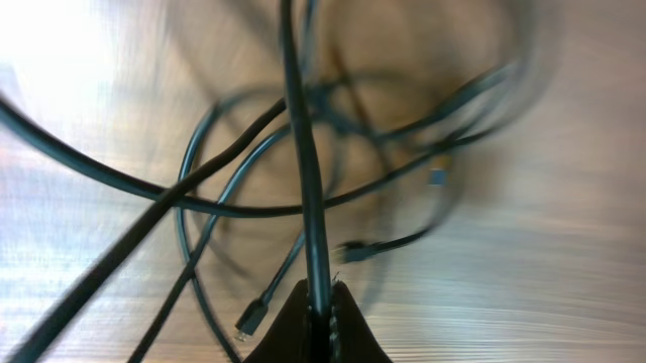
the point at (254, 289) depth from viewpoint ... 22.9 cm
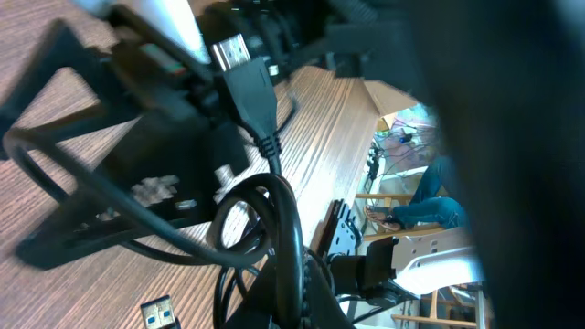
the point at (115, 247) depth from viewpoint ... 28.8 cm
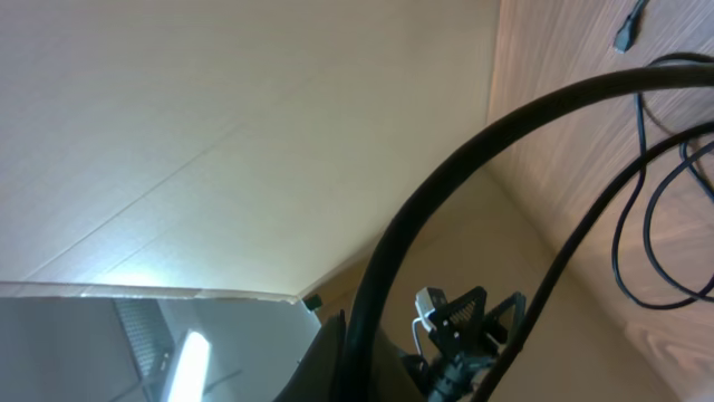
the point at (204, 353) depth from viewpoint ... 222.9 cm
